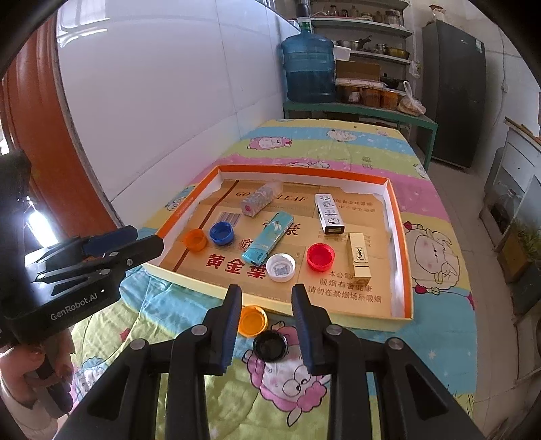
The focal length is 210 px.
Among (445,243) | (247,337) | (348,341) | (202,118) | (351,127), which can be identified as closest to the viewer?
(348,341)

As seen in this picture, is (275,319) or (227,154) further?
(227,154)

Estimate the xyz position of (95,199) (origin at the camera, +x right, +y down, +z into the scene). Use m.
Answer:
(-0.254, -0.054, 0.222)

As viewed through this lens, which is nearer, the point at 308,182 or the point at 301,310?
the point at 301,310

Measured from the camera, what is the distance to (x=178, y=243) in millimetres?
273

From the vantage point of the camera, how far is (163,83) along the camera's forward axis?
0.891 feet

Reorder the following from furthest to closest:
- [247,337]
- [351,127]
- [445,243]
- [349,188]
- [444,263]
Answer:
[351,127] → [349,188] → [445,243] → [444,263] → [247,337]

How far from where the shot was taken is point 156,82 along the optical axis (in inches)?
10.09

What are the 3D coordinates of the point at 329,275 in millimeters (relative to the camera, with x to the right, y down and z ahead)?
(64, 42, 213)

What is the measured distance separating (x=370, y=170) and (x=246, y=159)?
0.268 m

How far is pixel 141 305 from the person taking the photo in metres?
0.210

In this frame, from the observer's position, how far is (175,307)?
0.204 meters

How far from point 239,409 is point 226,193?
1.016 ft

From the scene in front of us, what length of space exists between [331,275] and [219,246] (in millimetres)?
141

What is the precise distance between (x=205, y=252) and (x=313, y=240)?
13.7 centimetres

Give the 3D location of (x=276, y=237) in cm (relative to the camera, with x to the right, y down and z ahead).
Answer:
(0.9, 0.1, 24.4)

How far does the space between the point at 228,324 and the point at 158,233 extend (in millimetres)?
215

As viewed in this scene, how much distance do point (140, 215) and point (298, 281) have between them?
0.932 feet

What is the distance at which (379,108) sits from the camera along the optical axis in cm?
79.1

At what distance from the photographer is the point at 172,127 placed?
13.17 inches

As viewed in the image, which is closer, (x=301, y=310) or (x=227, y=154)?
(x=301, y=310)

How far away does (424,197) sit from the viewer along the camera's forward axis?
291 mm

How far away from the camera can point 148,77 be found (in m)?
0.235
